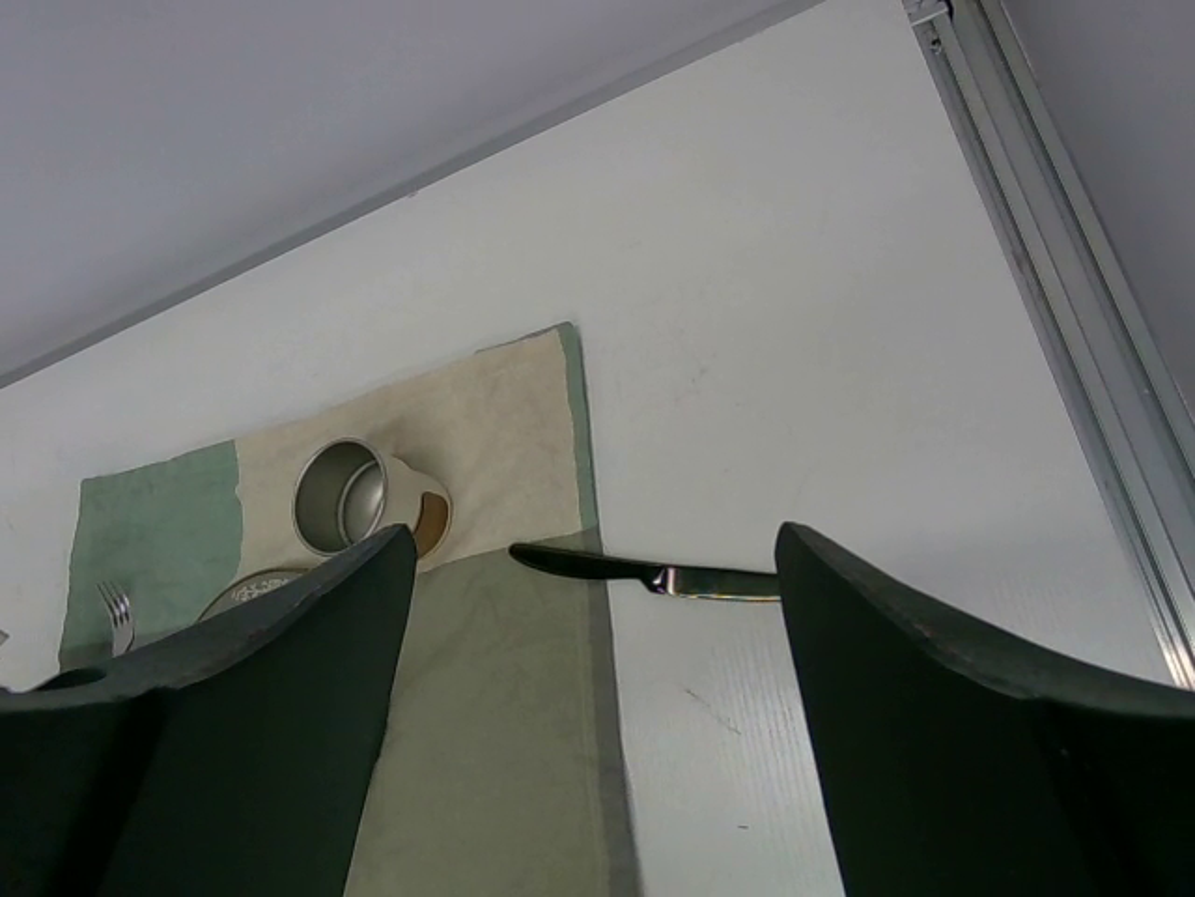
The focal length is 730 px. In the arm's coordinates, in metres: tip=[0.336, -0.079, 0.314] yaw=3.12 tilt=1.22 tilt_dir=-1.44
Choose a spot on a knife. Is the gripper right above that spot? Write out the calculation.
Knife: at (678, 580)
Going straight down, the gripper lands at: (802, 638)
Offset right in the image ≈ -0.071 m
Offset up in the image ≈ 0.036 m
Image right, in the arm's axes = (cos(yaw), sin(yaw)) = (cos(3.12), sin(3.12)) = (-1.000, 0.022)
Image up, in the arm's axes = (-sin(yaw), cos(yaw)) = (-0.022, -1.000)
Move = offset right · image right + offset up · image up = -0.071 · (-1.000, 0.022) + 0.036 · (-0.022, -1.000) = (0.070, -0.038) m
Goal = tip + move = (0.336, -0.079) + (0.070, -0.038) = (0.406, -0.117) m
Length of the move = √(0.070² + (-0.038)²) = 0.080 m
Lined up (within 0.02 m)? 0.080 ≥ 0.02, so no
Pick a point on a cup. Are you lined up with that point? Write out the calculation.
Cup: at (355, 490)
Going straight down, the gripper lands at: (802, 638)
Offset right in the image ≈ -0.298 m
Offset up in the image ≈ 0.109 m
Image right, in the arm's axes = (cos(yaw), sin(yaw)) = (cos(3.12), sin(3.12)) = (-1.000, 0.022)
Image up, in the arm's axes = (-sin(yaw), cos(yaw)) = (-0.022, -1.000)
Move = offset right · image right + offset up · image up = -0.298 · (-1.000, 0.022) + 0.109 · (-0.022, -1.000) = (0.296, -0.116) m
Goal = tip + move = (0.336, -0.079) + (0.296, -0.116) = (0.632, -0.195) m
Length of the move = √(0.296² + (-0.116)²) = 0.318 m
Lined up (within 0.02 m)? 0.318 ≥ 0.02, so no
